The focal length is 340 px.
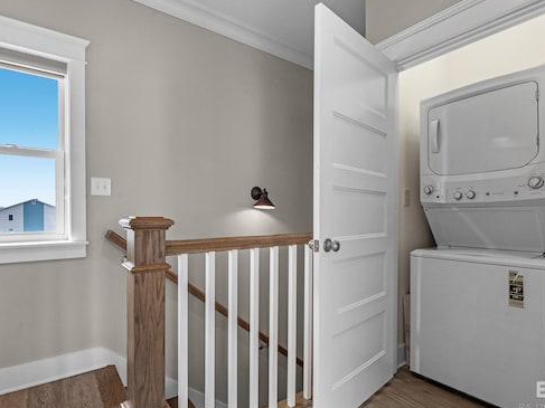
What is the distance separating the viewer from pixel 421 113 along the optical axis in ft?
7.19

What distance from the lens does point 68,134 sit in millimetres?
2000

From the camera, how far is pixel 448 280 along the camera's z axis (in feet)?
6.32

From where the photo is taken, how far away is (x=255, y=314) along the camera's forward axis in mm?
1669

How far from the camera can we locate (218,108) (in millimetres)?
2724

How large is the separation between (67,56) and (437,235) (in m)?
2.57

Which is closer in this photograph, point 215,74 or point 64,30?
point 64,30

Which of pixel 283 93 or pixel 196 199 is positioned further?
pixel 283 93

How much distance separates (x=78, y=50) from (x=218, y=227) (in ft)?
5.08

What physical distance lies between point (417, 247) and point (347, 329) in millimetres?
1003

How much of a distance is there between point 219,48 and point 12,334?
2.42m

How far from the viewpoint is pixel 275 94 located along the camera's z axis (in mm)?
3173

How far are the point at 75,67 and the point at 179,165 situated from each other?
905 millimetres

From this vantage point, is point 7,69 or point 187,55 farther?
point 187,55

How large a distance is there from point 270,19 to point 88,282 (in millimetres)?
2369

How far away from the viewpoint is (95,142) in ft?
6.85

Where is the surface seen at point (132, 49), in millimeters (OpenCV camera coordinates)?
(-965, -1065, 2243)

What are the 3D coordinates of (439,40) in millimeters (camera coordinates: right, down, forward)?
(894, -884, 1852)

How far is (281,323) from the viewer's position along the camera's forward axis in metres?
3.11

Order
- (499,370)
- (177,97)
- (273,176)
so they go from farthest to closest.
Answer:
1. (273,176)
2. (177,97)
3. (499,370)

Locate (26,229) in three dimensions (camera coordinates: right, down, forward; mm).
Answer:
(-1459, 151, 1929)

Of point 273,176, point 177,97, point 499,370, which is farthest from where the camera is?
point 273,176

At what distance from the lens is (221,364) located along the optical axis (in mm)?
2772
